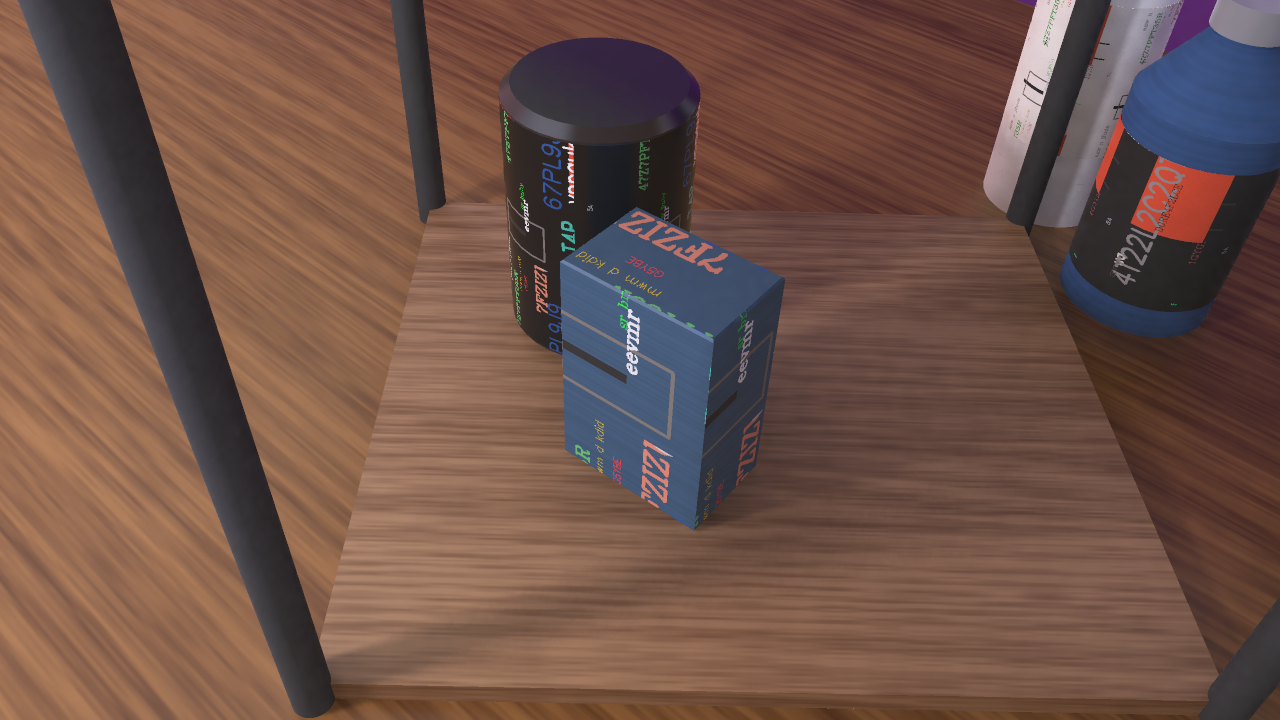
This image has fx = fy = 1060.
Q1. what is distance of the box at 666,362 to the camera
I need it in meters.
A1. 0.333m

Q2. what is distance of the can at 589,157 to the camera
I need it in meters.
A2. 0.366m

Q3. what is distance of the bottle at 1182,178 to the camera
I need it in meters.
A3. 0.422m

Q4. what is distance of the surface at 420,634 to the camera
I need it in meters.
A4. 0.343m

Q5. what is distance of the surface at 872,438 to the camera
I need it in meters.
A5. 0.411m

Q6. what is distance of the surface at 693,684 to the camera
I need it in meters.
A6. 0.332m

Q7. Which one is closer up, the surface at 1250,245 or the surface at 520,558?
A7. the surface at 520,558

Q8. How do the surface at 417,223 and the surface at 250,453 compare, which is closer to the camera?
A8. the surface at 250,453

